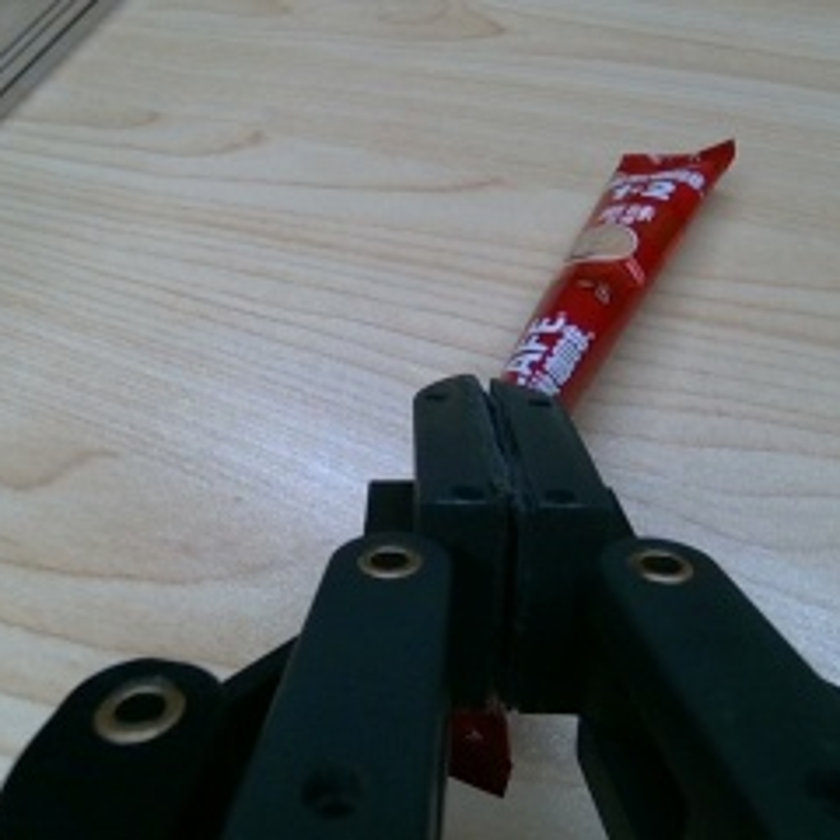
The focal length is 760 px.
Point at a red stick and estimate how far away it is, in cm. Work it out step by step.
Position in the image: (607, 264)
Endpoints: (580, 236), (650, 281)
Size in the image = sqrt((650 - 580)**2 + (281 - 236)**2) = 83 px
True size ~ 1.7 cm
Distance = focal length * true size / size in the image = 760 * 1.7 / 83 = 15.6 cm
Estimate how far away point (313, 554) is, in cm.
13.5
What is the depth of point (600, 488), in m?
0.083
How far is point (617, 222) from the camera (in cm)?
15.6
